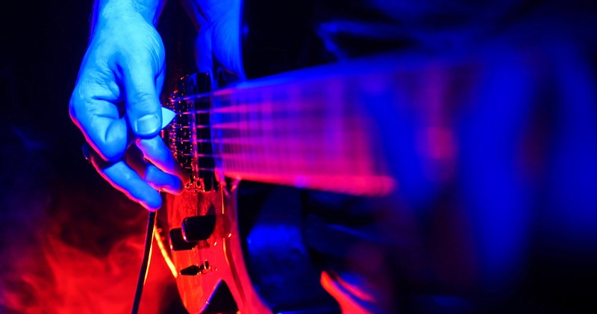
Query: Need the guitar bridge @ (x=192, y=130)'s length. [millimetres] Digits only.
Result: 85
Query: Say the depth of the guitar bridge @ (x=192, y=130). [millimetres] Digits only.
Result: 534
